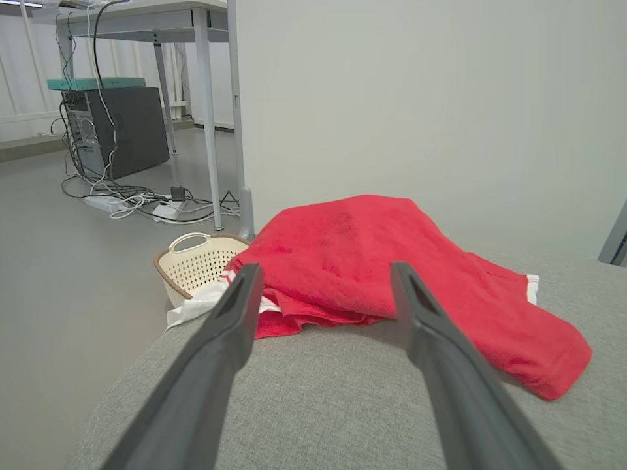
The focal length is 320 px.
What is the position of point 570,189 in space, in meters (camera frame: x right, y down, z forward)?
(0.553, -0.099, 0.653)

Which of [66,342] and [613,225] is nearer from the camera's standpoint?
[613,225]

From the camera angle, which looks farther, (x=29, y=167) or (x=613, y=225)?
(x=29, y=167)

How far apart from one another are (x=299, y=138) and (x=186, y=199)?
857 millimetres

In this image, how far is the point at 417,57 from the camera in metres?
0.69

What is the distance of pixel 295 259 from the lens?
0.33m

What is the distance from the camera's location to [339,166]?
87.5 centimetres

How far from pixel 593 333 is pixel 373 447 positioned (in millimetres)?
232

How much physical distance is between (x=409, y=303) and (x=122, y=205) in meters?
1.70

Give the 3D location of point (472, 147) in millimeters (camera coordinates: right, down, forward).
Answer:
(359, -197, 712)

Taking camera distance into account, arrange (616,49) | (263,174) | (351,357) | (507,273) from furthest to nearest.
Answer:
(263,174)
(616,49)
(507,273)
(351,357)

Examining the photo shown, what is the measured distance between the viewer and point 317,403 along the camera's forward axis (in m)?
0.22

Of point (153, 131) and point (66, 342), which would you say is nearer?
point (66, 342)

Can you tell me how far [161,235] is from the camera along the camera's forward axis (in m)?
1.30

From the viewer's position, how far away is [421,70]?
0.70m

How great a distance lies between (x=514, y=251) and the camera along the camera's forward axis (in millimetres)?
425

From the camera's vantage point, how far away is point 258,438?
0.20 m

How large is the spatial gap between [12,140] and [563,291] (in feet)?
9.22

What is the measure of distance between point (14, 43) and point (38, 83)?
235 mm

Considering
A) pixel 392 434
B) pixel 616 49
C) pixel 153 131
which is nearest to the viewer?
pixel 392 434

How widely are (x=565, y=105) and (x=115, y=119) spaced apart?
6.122ft

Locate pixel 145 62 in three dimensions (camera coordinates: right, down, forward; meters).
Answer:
(-1.210, -1.241, 2.408)

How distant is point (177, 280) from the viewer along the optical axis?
0.90 metres
